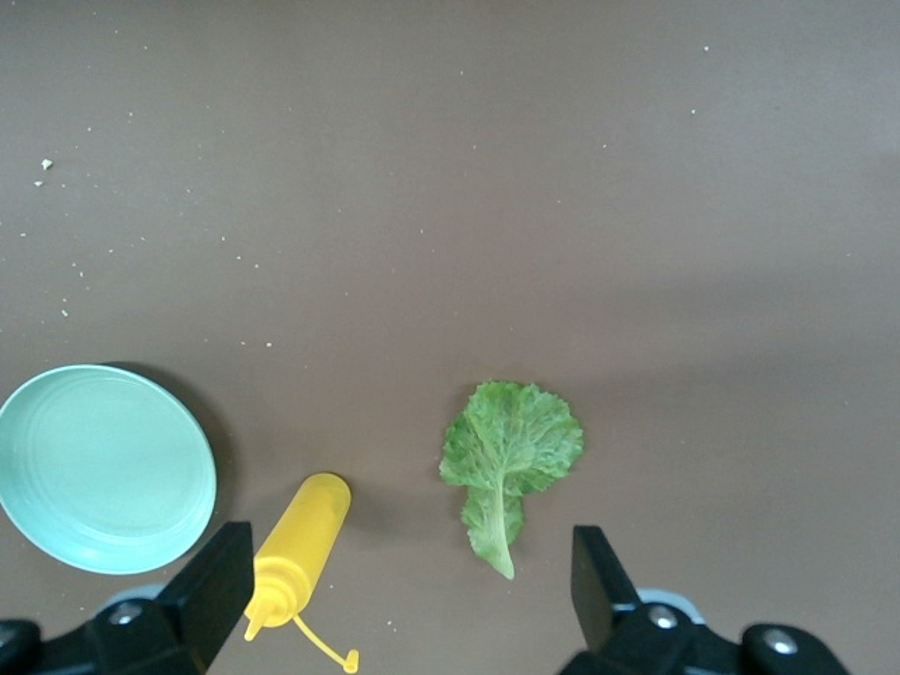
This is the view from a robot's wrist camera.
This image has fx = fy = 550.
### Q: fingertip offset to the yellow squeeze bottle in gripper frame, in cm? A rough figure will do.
10 left, 11 down, 18 forward

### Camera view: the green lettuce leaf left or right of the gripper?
right

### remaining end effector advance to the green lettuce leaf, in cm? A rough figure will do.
29

